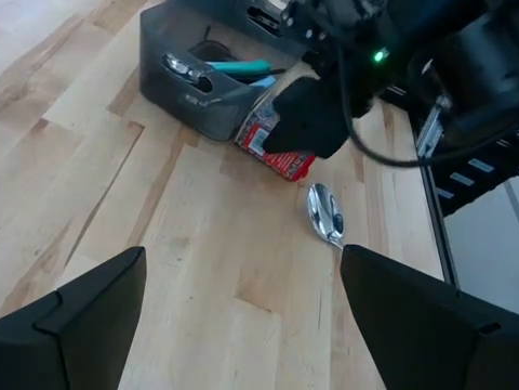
- How far does the hand need to go straight ahead to be even with the metal spoon? Roughly is fine.
- ~243 millimeters.
- Does the end effector have to travel left to line up with the metal spoon? Return a boolean.
- False
- For a straight-on approach to the grey bin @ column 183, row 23, what lateral and vertical repositioning does the gripper need first? Roughly is fine.
- 50 millimeters left, 113 millimeters up.
- What forward advance puts the fingertips level with the grey bin? Roughly is fine.
- ~394 millimeters.
